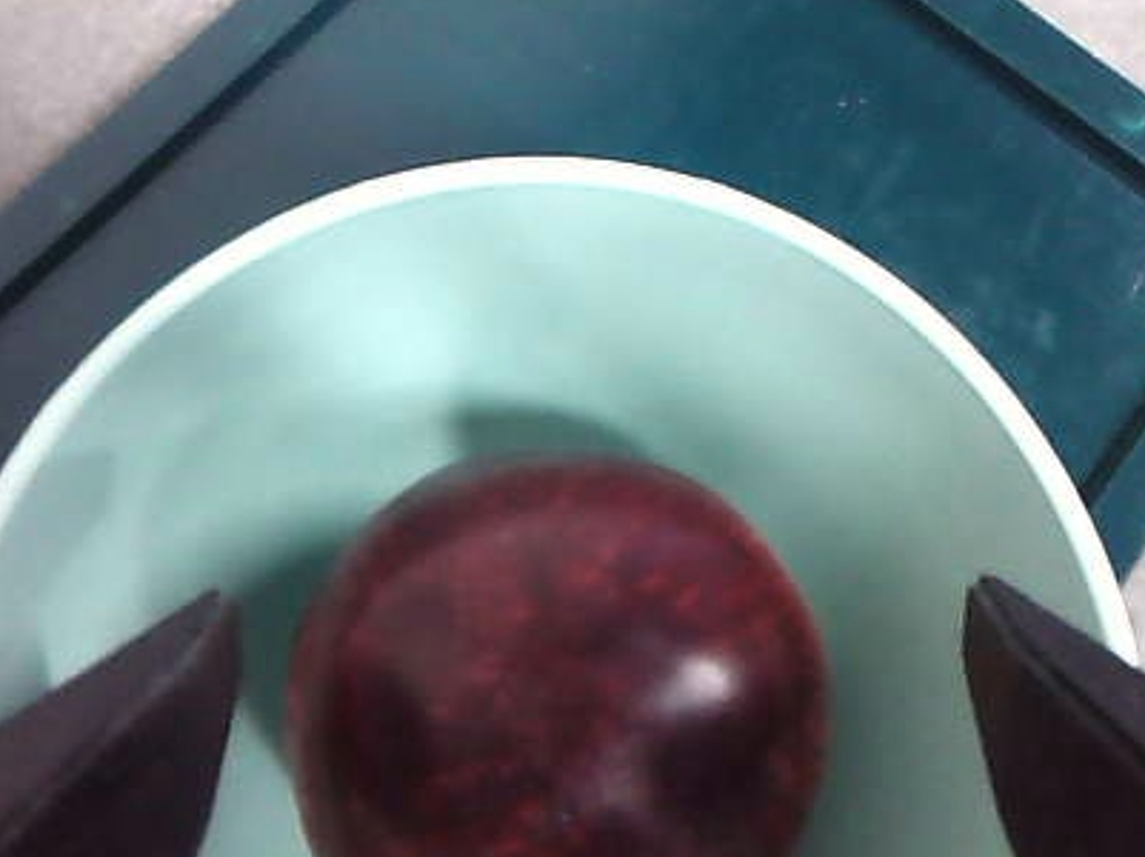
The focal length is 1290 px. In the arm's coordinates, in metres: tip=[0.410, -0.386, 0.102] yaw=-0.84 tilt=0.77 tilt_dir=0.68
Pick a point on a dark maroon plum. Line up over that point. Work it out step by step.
Dark maroon plum: pixel (563, 709)
Where the gripper would land: (612, 638)
Gap right in the picture ~ -0.005 m
Gap up in the picture ~ -0.007 m
Picture right, in the arm's axes = (cos(yaw), sin(yaw)) = (cos(-0.84), sin(-0.84)) = (0.667, -0.745)
Picture up, in the arm's axes = (-sin(yaw), cos(yaw)) = (0.745, 0.667)
Move = gap right * picture right + gap up * picture up = -0.005 * (0.667, -0.745) + (-0.007) * (0.745, 0.667) = (-0.009, -0.001) m
New position = tip + move = (0.410, -0.386) + (-0.009, -0.001) = (0.401, -0.387) m
Length of the move = sqrt((-0.009)**2 + (-0.001)**2) = 0.009 m
Lined up before the move (within 0.02 m)? 0.009 < 0.02, so yes
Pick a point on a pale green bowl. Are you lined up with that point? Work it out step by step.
Pale green bowl: pixel (532, 295)
Where the gripper would land: (612, 638)
Gap right in the picture ~ -0.009 m
Gap up in the picture ~ 0.048 m
Picture right, in the arm's axes = (cos(yaw), sin(yaw)) = (cos(-0.84), sin(-0.84)) = (0.667, -0.745)
Picture up, in the arm's axes = (-sin(yaw), cos(yaw)) = (0.745, 0.667)
Move = gap right * picture right + gap up * picture up = -0.009 * (0.667, -0.745) + 0.048 * (0.745, 0.667) = (0.030, 0.039) m
New position = tip + move = (0.410, -0.386) + (0.030, 0.039) = (0.440, -0.347) m
Length of the move = sqrt(0.030**2 + 0.039**2) = 0.049 m
Lined up (within 0.02 m)? 0.049 >= 0.02, so no
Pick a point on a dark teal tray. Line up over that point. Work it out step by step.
Dark teal tray: pixel (815, 52)
Where the gripper would land: (612, 638)
Gap right in the picture ~ 0.039 m
Gap up in the picture ~ 0.108 m
Picture right, in the arm's axes = (cos(yaw), sin(yaw)) = (cos(-0.84), sin(-0.84)) = (0.667, -0.745)
Picture up, in the arm's axes = (-sin(yaw), cos(yaw)) = (0.745, 0.667)
Move = gap right * picture right + gap up * picture up = 0.039 * (0.667, -0.745) + 0.108 * (0.745, 0.667) = (0.106, 0.043) m
New position = tip + move = (0.410, -0.386) + (0.106, 0.043) = (0.516, -0.343) m
Length of the move = sqrt(0.106**2 + 0.043**2) = 0.114 m
Lined up before the move (within 0.02 m)? 0.114 >= 0.02, so no
